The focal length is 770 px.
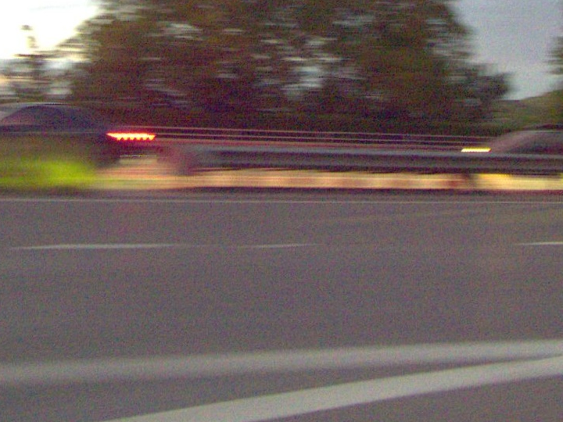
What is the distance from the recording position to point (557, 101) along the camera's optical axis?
6047 centimetres

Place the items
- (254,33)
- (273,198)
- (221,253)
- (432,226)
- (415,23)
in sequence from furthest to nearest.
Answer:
(415,23)
(254,33)
(273,198)
(432,226)
(221,253)

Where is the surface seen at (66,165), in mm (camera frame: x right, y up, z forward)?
(-3642, 724, 12721)

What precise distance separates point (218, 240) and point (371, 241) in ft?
5.51

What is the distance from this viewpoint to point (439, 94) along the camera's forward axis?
137 feet

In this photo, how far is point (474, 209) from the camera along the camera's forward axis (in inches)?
480

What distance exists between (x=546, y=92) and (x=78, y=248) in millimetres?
55211

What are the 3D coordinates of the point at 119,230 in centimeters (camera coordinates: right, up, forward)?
(-182, -21, 856)

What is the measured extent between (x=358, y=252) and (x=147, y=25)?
82.0 feet

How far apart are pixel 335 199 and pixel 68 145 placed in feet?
15.4

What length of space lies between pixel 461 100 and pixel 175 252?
3912 centimetres

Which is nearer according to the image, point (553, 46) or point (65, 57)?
point (65, 57)

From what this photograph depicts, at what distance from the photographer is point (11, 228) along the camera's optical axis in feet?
27.1

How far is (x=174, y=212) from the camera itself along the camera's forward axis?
10.2 m

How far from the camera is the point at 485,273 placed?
748cm

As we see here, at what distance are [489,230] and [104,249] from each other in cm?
511

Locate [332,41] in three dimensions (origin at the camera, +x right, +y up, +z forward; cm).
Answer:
(251, 810, 3826)

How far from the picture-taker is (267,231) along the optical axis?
9.08 meters

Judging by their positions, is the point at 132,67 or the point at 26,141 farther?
the point at 132,67

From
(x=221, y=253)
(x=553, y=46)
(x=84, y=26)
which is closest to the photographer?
(x=221, y=253)

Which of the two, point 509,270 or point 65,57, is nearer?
point 509,270

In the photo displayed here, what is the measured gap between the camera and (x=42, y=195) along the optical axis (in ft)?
36.5

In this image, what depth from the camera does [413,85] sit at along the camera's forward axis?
118ft
